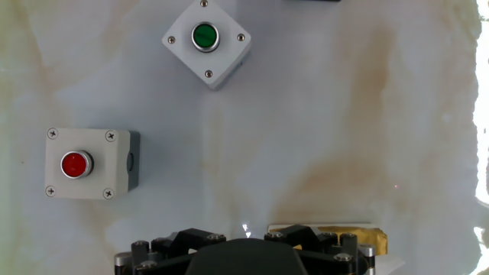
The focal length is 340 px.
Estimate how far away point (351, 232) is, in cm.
40.6
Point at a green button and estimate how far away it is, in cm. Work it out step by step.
Pixel: (204, 33)
Edges: (195, 31), (215, 41)
Apparent size = √((215 − 195)² + (41 − 31)²) = 22 px
True size ≈ 2.4 cm
Depth = focal length × true size / apparent size = 340 × 2.4 / 22 = 37.1 cm
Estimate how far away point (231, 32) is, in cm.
36.9
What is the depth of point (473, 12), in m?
0.449
